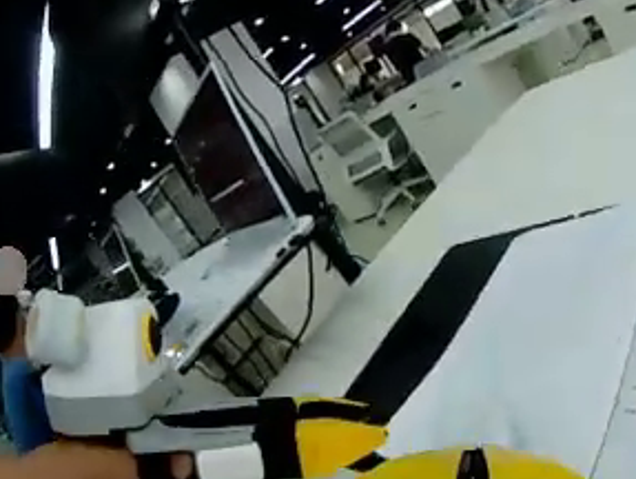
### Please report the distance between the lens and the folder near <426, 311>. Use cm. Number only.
49.4

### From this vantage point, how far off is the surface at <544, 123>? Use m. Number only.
0.779

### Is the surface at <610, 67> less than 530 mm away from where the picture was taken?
no

